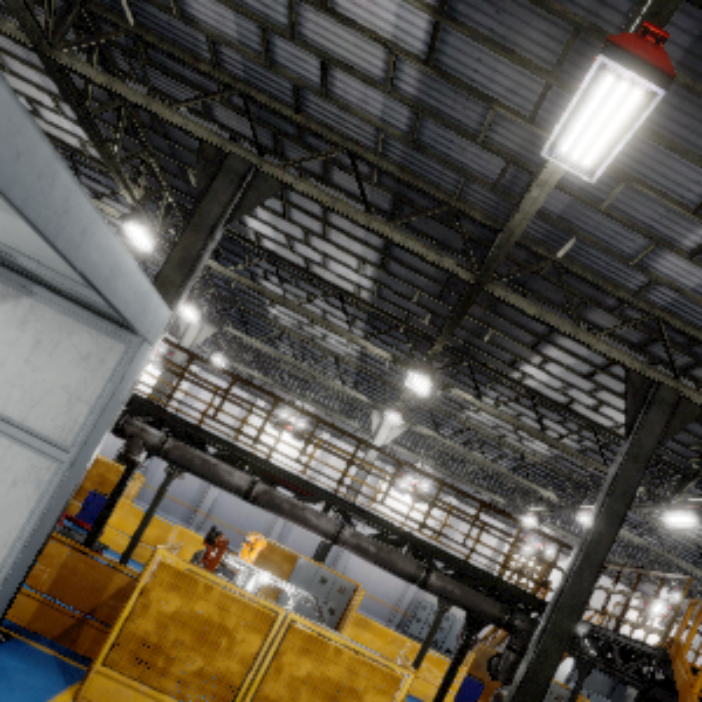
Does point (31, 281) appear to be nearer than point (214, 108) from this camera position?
Yes

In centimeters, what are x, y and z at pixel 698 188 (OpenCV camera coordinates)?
(426, -193, 911)

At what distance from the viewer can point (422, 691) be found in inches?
864

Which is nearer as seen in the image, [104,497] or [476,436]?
[104,497]

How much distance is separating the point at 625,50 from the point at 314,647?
8055mm

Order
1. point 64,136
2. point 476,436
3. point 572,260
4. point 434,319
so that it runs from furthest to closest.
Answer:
1. point 476,436
2. point 64,136
3. point 434,319
4. point 572,260

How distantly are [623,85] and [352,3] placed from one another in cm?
456

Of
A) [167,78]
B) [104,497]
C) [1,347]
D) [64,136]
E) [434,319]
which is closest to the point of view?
[1,347]

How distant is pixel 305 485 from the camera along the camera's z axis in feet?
52.3

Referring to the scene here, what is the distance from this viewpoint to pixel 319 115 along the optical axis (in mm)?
12478

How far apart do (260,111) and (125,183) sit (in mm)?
5068

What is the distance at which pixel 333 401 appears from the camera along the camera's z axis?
38.2 m

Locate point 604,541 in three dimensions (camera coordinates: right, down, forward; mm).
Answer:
(3989, 3008, 11101)

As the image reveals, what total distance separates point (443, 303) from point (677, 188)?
8016 mm

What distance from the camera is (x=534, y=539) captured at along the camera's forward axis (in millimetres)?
39850

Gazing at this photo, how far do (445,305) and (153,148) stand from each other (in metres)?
7.24

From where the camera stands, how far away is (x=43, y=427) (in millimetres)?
5875

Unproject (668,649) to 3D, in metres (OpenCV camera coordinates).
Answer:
(5.36, 5.04, 11.63)

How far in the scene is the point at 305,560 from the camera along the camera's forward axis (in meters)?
24.0

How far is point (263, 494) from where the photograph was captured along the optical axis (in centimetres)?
1532

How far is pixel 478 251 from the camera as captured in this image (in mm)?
13869

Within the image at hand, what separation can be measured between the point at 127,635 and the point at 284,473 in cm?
629
